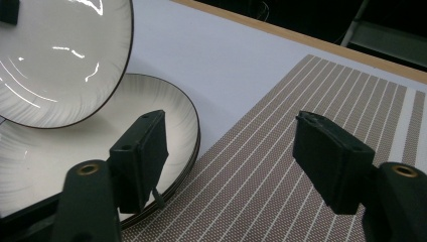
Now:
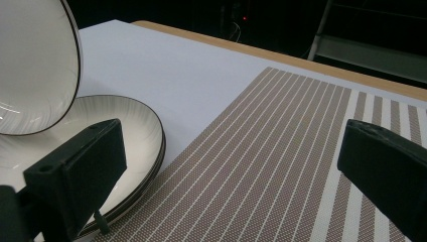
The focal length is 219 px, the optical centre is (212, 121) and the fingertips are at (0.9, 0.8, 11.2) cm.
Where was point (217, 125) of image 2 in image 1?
[253, 115]
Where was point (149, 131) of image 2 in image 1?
[181, 118]
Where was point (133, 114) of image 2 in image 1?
[164, 97]
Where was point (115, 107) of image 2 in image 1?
[144, 87]
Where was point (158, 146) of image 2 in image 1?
[194, 136]
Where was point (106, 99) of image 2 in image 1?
[135, 78]
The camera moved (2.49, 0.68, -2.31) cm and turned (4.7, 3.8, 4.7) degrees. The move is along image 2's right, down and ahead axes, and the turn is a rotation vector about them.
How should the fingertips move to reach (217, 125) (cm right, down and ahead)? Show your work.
Match in image 1: (253, 115)
Lens distortion: small
Corrected for the turn = (253, 115) rotated by (-4.7, -3.8, -4.7) degrees = (238, 130)
Disparity in x = 238 − 217 = 21 px
Pixels from centre = 238 − 212 = 26 px
Depth = (focal length × move right − pixels from centre × move ahead) ÷ disparity = (219 × 2.49 − 26 × (-2.31)) ÷ 21 = (545.31 − (-60.06)) ÷ 21 = 605.37 ÷ 21 = 28.8 cm
Right of the camera = (x − centre x) × depth ÷ focal length = (217 − 212) × 28.8 ÷ 219 = 0.7 cm
Down from the camera = (y − centre y) × depth ÷ focal length = (125 − 121) × 28.8 ÷ 219 = 0.5 cm
From the fingertips = (right, down, depth) − fingertips = (0.7, 0.5, 28.8) − (0.9, 0.8, 11.2) = (-0.2, -0.3, 17.6) cm
Would the fingertips close on that exact spot? no
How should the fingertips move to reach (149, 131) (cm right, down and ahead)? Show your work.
Match in image 1: (181, 118)
Lens distortion: small
Corrected for the turn = (181, 118) rotated by (-4.7, -3.8, -4.7) degrees = (167, 139)
Disparity in x = 167 − 149 = 18 px
Pixels from centre = 167 − 212 = -45 px
Depth = (focal length × move right − pixels from centre × move ahead) ÷ disparity = (219 × 2.49 − (-45) × (-2.31)) ÷ 18 = (545.31 − 103.95) ÷ 18 = 441.36 ÷ 18 = 24.5 cm
Right of the camera = (x − centre x) × depth ÷ focal length = (149 − 212) × 24.5 ÷ 219 = -7.0 cm
Down from the camera = (y − centre y) × depth ÷ focal length = (131 − 121) × 24.5 ÷ 219 = 1.1 cm
From the fingertips = (right, down, depth) − fingertips = (-7.0, 1.1, 24.5) − (0.9, 0.8, 11.2) = (-7.9, 0.3, 13.3) cm
Would the fingertips close on that exact spot? no
